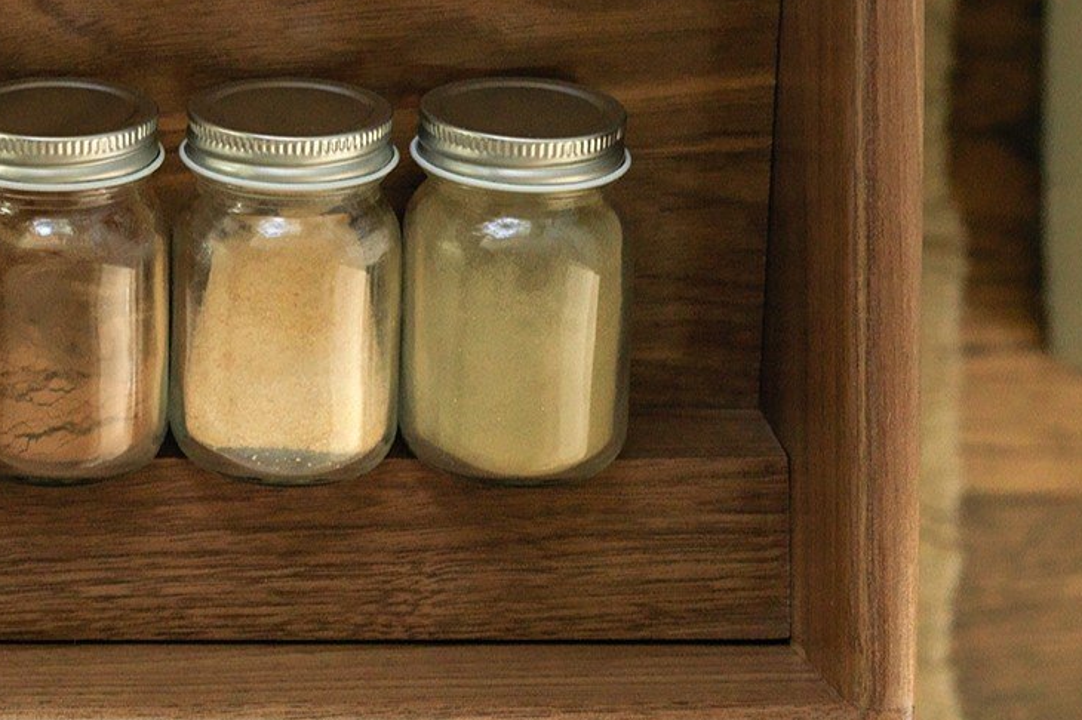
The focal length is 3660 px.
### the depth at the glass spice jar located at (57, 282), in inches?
Estimated at 33.3 inches.

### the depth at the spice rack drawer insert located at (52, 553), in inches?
Estimated at 34.6 inches.

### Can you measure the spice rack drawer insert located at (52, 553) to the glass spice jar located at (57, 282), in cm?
About 7.3 centimeters, straight-line.

